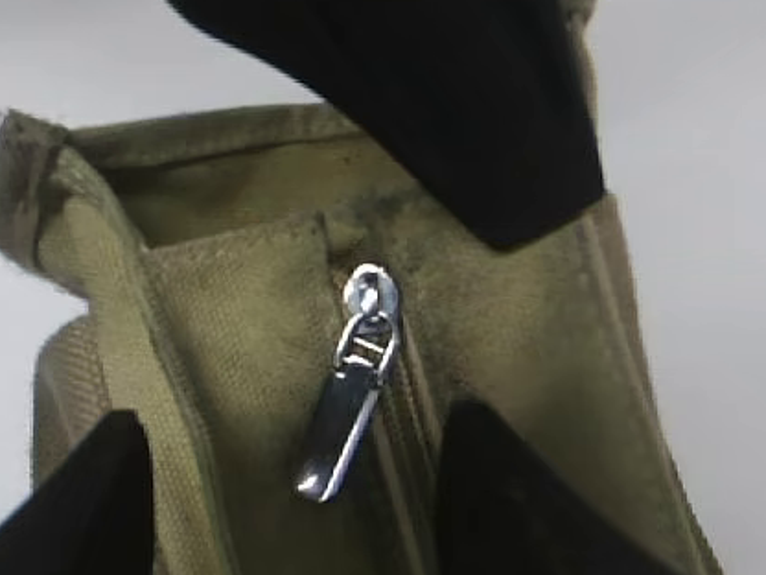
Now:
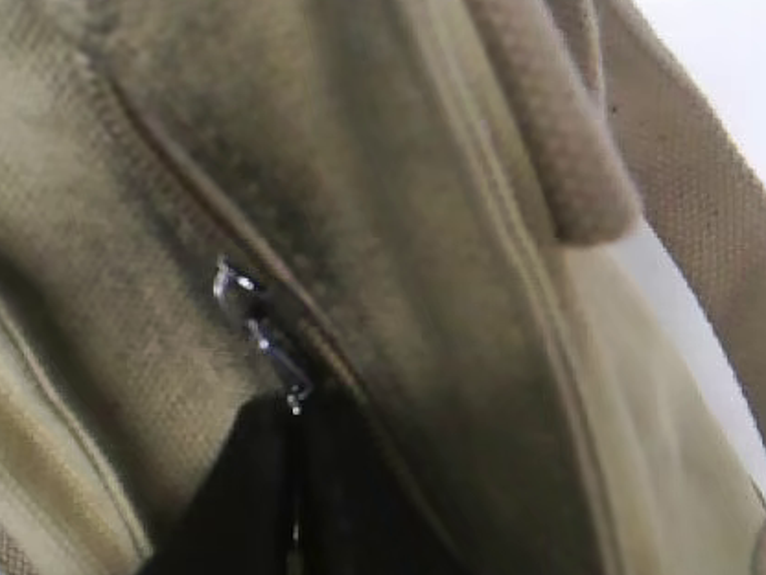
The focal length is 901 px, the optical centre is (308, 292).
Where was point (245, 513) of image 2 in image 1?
on the gripper
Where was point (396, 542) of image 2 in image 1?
on the gripper
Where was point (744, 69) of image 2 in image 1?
[710, 393]
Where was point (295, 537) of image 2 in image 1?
on the gripper
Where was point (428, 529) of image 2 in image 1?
on the gripper
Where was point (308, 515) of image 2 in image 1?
on the gripper
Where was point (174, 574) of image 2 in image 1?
on the gripper
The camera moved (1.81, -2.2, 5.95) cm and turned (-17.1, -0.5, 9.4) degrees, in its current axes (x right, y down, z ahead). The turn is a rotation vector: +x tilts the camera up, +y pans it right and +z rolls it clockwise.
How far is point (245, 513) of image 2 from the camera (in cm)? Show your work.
In image 1: it moves with the camera, so can't triangulate
Depth ~ 8.9 cm
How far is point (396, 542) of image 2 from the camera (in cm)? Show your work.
In image 1: it moves with the camera, so can't triangulate
Depth ~ 8.5 cm
